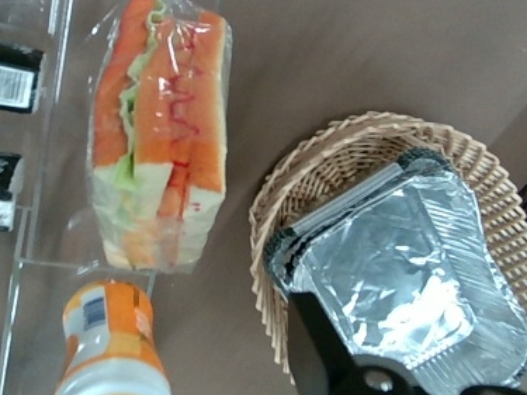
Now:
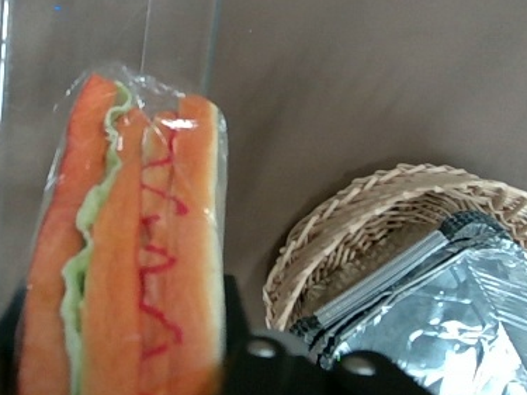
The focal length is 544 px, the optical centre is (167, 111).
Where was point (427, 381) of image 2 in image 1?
[382, 295]
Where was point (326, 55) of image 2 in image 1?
[314, 16]
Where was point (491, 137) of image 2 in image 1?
[448, 97]
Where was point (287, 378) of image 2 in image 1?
on the gripper
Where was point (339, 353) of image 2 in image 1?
[309, 258]
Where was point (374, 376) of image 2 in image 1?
on the gripper
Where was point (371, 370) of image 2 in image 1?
on the gripper
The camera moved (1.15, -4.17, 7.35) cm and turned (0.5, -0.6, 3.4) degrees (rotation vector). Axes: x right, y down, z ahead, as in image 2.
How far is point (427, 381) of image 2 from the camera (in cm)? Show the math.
Match in image 1: (382, 295)
Lens distortion: small
Corrected for the turn = (382, 295) rotated by (-0.5, 0.6, -3.4) degrees = (400, 288)
Disparity in y = 288 - 381 = -93 px
Pixels from centre = 288 - 111 = 177 px
Depth = (focal length * move down - pixels from centre * move ahead) / disparity = (544 * (-4.17) - 177 * 7.35) / (-93) = (-2268.48 - 1300.95) / (-93) = -3569.43 / (-93) = 38.4 cm
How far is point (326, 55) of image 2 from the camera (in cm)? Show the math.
Match in image 1: (314, 16)
Lens distortion: small
Corrected for the turn = (314, 16) rotated by (-0.5, 0.6, -3.4) degrees = (314, 12)
Disparity in y = 12 - 55 = -43 px
Pixels from centre = 12 - 111 = -99 px
Depth = (focal length * move down - pixels from centre * move ahead) / disparity = (544 * (-4.17) - (-99) * 7.35) / (-43) = (-2268.48 - (-727.65)) / (-43) = -1540.83 / (-43) = 35.8 cm
